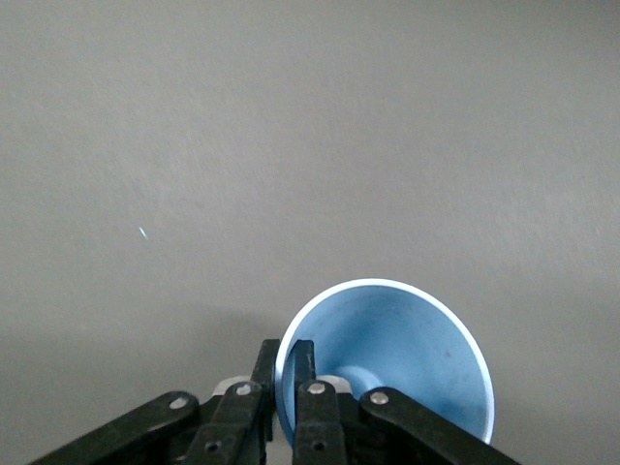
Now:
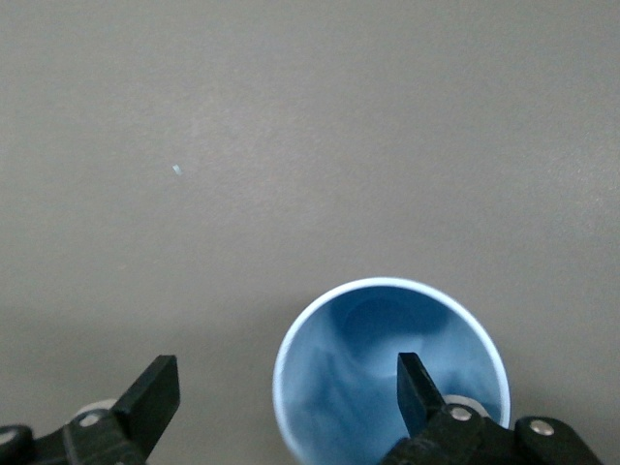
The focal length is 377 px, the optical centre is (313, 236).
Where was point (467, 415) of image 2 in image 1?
on the gripper
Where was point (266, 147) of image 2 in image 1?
[231, 216]
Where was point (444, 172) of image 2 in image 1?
[386, 244]
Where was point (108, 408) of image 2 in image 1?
on the gripper
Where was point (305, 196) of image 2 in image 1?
[267, 262]
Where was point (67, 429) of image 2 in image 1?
on the gripper
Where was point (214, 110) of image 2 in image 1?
[180, 179]
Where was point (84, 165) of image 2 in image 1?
[44, 226]
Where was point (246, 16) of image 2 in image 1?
[212, 93]
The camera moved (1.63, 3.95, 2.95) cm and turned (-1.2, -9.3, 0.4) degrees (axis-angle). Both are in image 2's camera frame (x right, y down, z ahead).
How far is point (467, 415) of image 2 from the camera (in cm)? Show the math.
Same point in image 1: it moves with the camera, so can't triangulate
Depth ≈ 10.4 cm
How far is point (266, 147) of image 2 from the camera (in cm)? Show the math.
Same point in image 1: (231, 216)
Lens distortion: small
Without the rotation = (231, 216) rotated by (1.2, 9.3, -0.4) degrees = (293, 209)
Shift in y = 209 − 147 = 62 px
Pixels from centre = 209 − 236 = -27 px
Depth = (focal length × move down − pixels from centre × move ahead) / shift = (377 × 3.95 − (-27) × 2.95) / 62 = (1489.15 − (-79.65)) / 62 = 1568.8 / 62 = 25.3 cm
